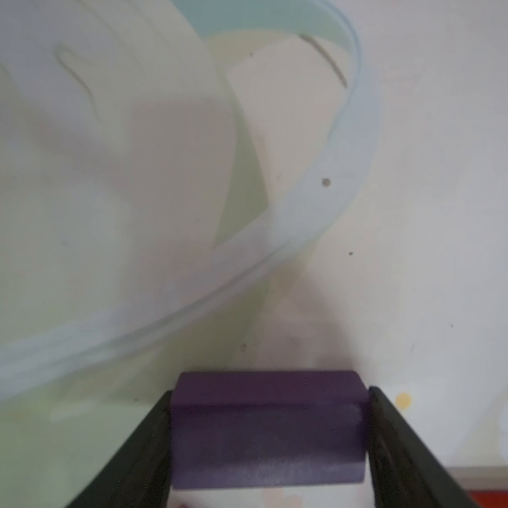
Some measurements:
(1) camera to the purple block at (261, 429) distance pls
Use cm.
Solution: 8.3 cm.
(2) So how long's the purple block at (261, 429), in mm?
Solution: I'd guess 58 mm.
